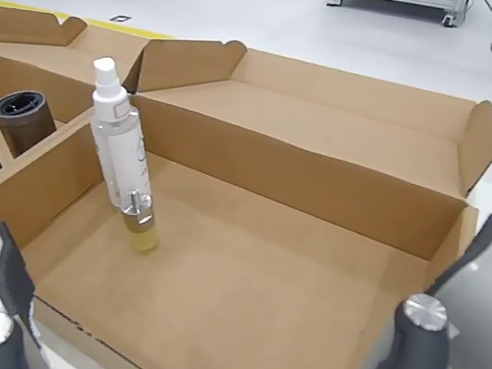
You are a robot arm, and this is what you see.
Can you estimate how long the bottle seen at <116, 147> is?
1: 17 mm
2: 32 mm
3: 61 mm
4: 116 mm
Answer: 4
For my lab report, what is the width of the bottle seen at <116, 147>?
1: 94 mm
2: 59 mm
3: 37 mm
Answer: 3
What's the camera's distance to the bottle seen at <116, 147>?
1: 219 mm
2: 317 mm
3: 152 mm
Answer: 2
